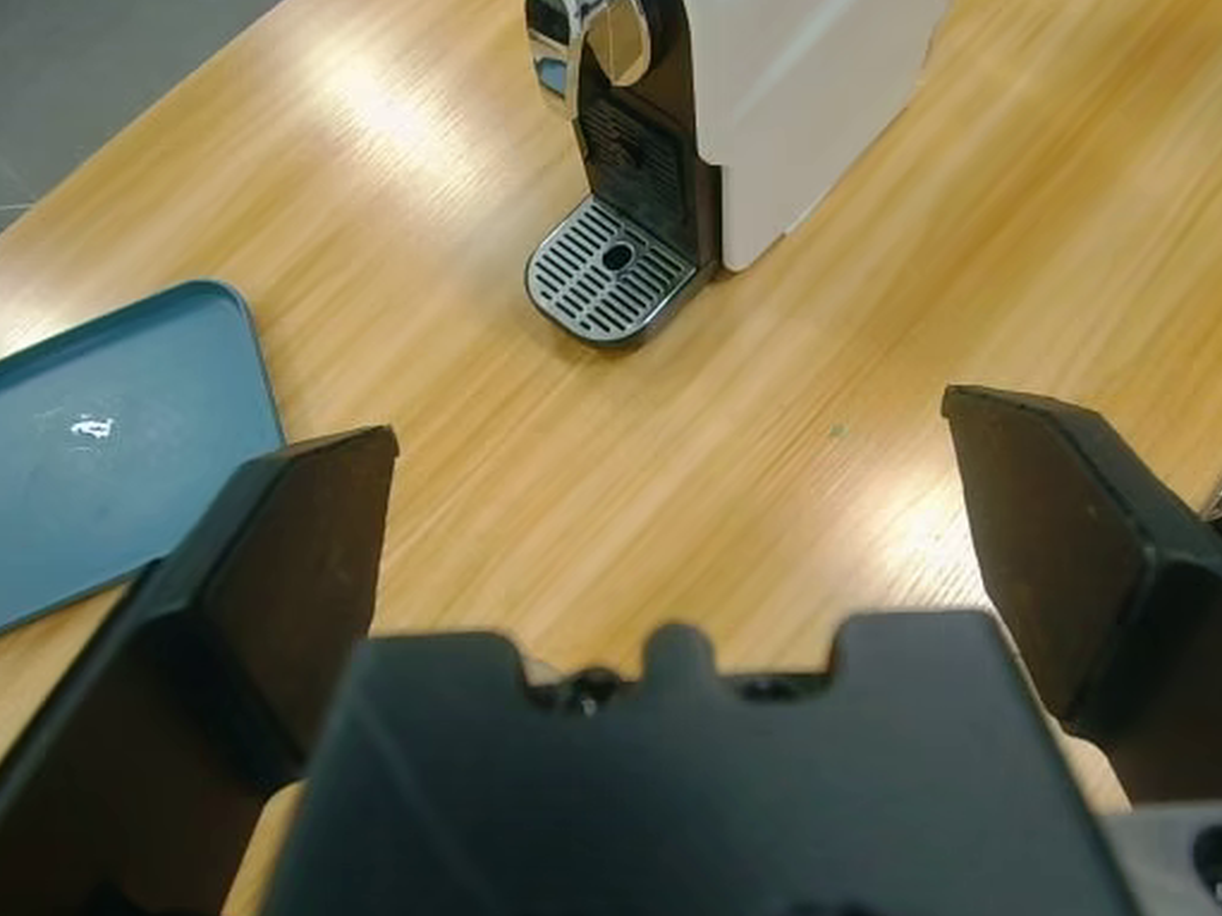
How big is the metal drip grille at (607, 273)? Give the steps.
Actual span: about 7.5 cm
Opposite edges: (567, 329), (640, 228)
Span in pixels = sqrt((640 - 567)^2 + (329 - 228)^2) = 125 px
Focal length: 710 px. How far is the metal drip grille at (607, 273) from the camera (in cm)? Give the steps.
Depth = focal length * actual span / span in pixels = 710 * 7.5 / 125 = 42.6 cm
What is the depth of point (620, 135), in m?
0.340
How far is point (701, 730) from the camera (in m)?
0.050
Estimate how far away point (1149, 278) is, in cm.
40.3
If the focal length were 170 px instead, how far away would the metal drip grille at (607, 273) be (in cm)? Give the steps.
Depth = focal length * actual span / span in pixels = 170 * 7.5 / 125 = 10.2 cm
